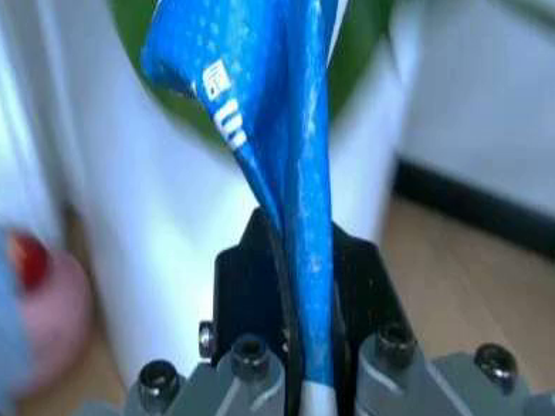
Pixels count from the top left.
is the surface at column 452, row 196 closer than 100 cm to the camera yes
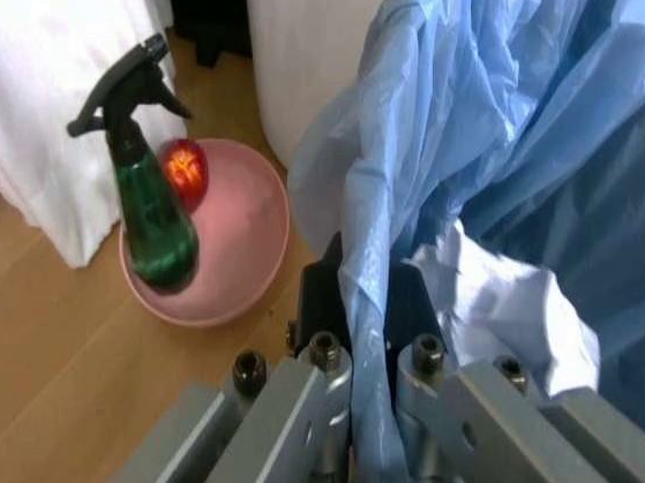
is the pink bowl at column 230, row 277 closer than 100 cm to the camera yes
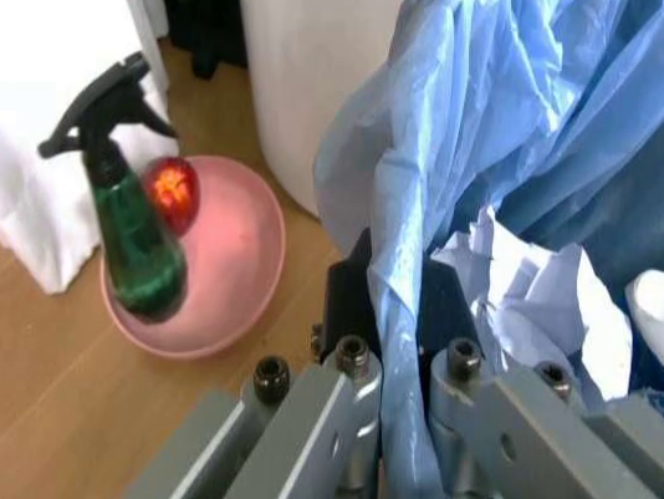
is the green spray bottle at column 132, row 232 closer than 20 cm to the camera no
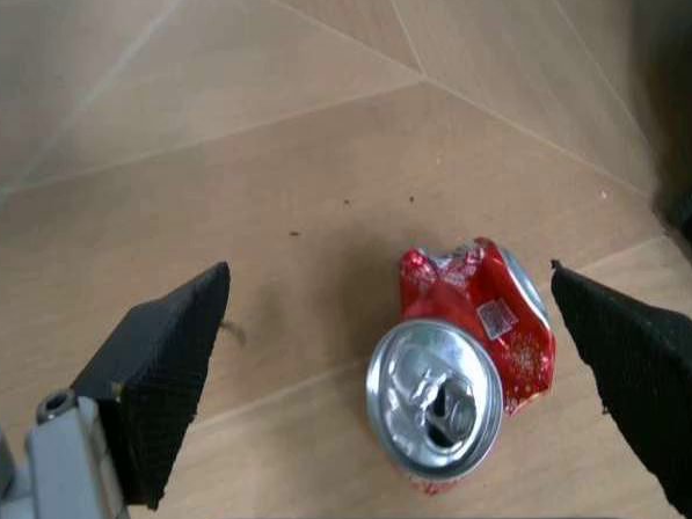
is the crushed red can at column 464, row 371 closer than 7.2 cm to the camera no
